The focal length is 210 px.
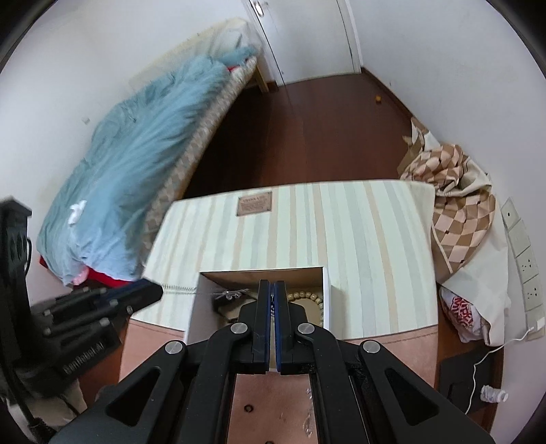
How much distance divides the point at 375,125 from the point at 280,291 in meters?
1.37

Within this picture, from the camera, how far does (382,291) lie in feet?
0.84

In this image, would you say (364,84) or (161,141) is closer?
(161,141)

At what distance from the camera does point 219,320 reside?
30.5cm

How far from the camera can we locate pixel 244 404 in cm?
22.6

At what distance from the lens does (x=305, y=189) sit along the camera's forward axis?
0.39 m

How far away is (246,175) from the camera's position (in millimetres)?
1188

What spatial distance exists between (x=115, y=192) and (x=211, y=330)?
422 millimetres

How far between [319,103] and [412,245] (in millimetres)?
1560

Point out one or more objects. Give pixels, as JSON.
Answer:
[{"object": "beaded bracelet", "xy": [310, 296]}]

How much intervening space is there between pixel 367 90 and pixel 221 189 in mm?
1489

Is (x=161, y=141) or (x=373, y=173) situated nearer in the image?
(x=161, y=141)

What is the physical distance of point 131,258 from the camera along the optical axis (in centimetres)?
44.0

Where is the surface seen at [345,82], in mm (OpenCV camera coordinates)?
(702, -1437, 1550)

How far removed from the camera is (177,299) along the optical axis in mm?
357

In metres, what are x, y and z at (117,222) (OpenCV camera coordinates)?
(-0.376, -0.023, 0.413)

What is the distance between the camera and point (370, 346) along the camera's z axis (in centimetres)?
6.4

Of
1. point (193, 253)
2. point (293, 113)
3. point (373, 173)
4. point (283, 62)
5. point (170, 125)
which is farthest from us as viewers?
point (283, 62)
